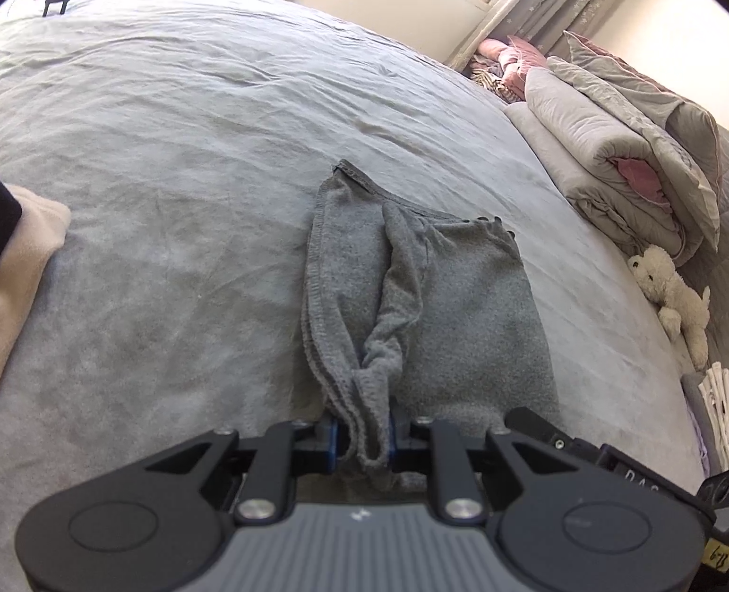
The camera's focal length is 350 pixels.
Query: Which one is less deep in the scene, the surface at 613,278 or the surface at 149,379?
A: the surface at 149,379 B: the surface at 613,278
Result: A
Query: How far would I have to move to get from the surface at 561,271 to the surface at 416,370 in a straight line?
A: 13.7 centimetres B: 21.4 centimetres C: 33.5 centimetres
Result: C
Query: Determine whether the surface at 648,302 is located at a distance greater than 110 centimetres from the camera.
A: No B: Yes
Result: A
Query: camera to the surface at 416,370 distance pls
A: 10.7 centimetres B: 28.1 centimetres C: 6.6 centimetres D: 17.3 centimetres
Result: D
